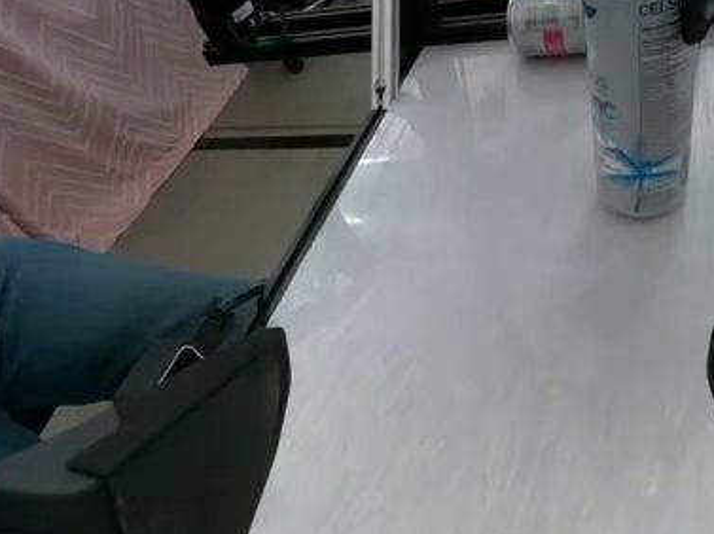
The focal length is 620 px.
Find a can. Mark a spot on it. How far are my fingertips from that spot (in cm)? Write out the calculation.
Where the fingertips would meet: at (501, 367), depth: about 10.9 cm
Can: at (642, 59), depth: about 31.4 cm
Forward = object depth - fingertip depth = 31.4 - 10.9 = 20.5 cm
Right of the fingertips: about 9.2 cm
Down from the fingertips: about -12.2 cm
Total distance = sqrt(forward^2 + right^2 + down^2) = sqrt(20.5^2 + 9.2^2 + (-12.2)^2) = 25.6 cm
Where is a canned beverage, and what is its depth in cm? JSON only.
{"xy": [546, 23], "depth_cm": 51.1}
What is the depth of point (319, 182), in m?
1.849
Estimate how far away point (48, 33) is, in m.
1.811
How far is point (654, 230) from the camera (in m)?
0.391
